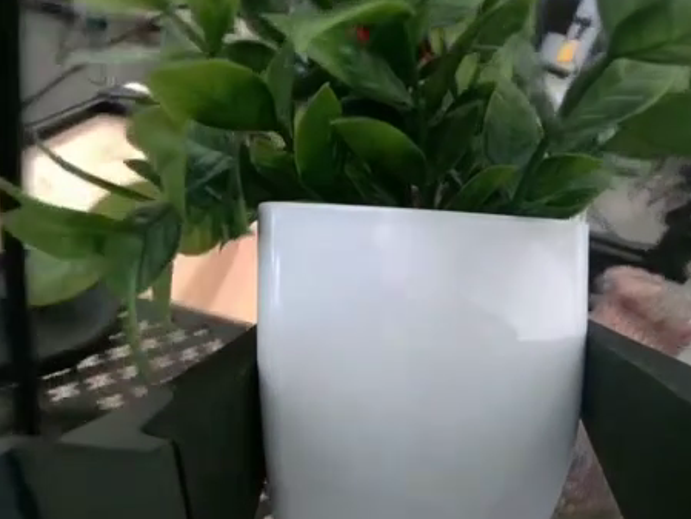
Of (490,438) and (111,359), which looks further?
(111,359)

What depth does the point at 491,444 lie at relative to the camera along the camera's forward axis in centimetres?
8.0

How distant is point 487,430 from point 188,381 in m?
0.048

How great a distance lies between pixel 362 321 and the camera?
0.077 m

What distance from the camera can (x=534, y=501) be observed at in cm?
8.4

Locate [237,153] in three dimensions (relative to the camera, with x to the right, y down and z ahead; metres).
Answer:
(-0.020, -0.020, 0.096)

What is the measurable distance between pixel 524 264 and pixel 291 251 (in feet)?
0.122

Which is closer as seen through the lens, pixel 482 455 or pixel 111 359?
pixel 482 455

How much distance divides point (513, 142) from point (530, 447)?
0.053 meters

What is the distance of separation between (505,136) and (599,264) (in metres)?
0.864

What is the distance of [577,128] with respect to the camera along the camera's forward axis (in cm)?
8.4

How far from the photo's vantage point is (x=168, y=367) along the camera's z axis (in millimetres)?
208

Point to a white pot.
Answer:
(420, 365)

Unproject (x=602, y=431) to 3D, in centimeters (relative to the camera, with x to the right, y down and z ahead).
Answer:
(4.7, 3.2, 8.8)

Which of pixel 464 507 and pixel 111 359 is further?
pixel 111 359

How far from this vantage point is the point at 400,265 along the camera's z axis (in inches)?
3.00

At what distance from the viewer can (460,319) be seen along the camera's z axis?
77mm

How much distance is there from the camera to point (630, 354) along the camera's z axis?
8.2 centimetres
